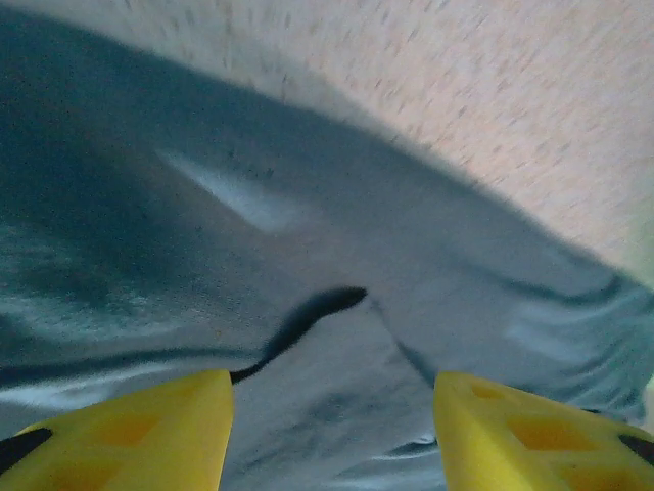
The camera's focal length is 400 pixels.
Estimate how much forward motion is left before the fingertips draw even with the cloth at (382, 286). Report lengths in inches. 3.9 inches.
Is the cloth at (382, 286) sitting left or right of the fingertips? Right.
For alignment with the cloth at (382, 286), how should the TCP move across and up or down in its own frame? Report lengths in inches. 1.0 inches right, then 1.4 inches down.
